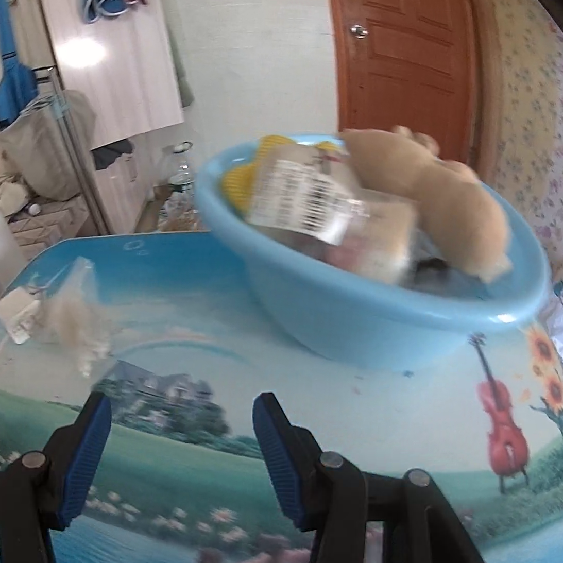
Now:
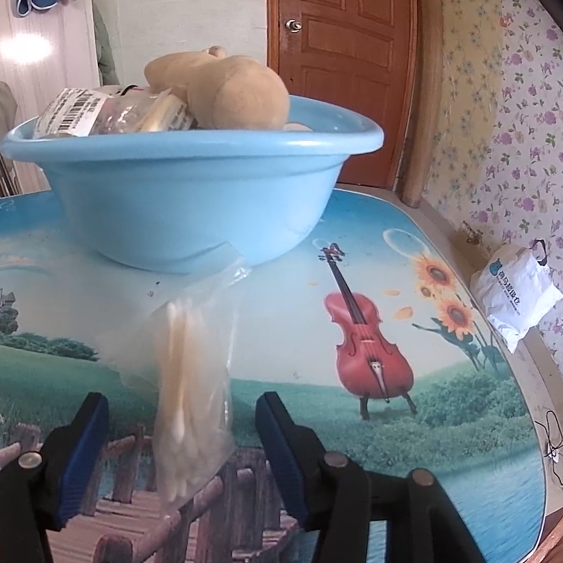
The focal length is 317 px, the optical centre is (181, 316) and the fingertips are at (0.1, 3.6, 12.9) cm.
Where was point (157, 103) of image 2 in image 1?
[394, 210]
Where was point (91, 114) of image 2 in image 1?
[338, 214]
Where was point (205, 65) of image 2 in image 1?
[436, 172]
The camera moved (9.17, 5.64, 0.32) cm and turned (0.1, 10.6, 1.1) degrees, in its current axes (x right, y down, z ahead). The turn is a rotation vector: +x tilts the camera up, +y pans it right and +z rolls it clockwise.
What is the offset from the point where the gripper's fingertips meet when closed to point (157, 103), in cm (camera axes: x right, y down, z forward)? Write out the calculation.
Same point in image 1: (394, 210)
Lens distortion: too large to triangulate
Estimated depth ≈ 13.3 cm
Right of the camera ≈ -1.2 cm
Down from the camera ≈ -10.7 cm
From the fingertips = (right, down, depth) − fingertips = (-1.2, -10.7, 13.3) − (0.1, 3.6, 12.9) = (-1.3, -14.3, 0.4) cm
Between the fingers? no
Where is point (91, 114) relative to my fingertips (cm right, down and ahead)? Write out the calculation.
Same point in image 1: (338, 214)
Lens distortion: too large to triangulate
Estimated depth ≈ 13.3 cm
Right of the camera ≈ -4.6 cm
Down from the camera ≈ -10.3 cm
From the fingertips = (right, down, depth) − fingertips = (-4.6, -10.3, 13.3) − (0.1, 3.6, 12.9) = (-4.7, -13.9, 0.4) cm
Between the fingers? no
